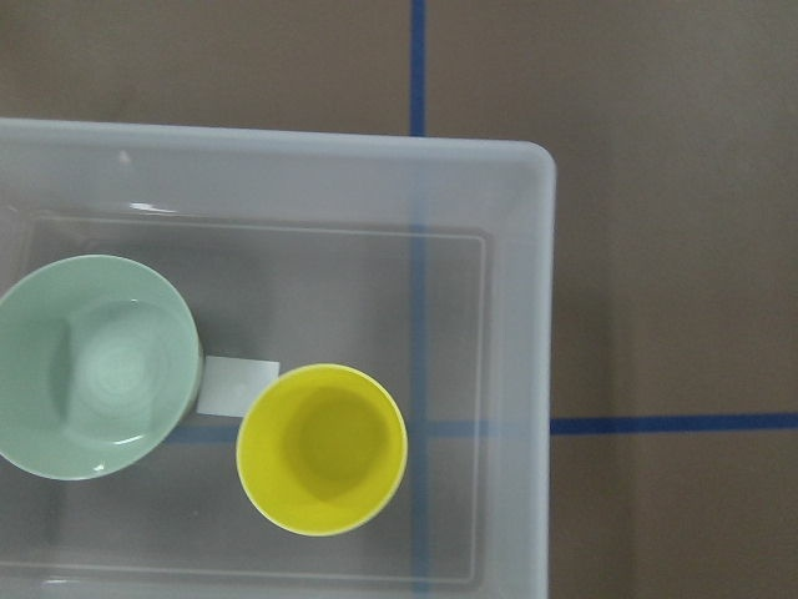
From this photo, how wide is the yellow cup? In cm, please. A rough figure will do.
Answer:
9 cm
Please give distance of the box at 387,256 from the yellow cup at 322,436. In cm, please. A rough figure will do.
Answer:
12 cm
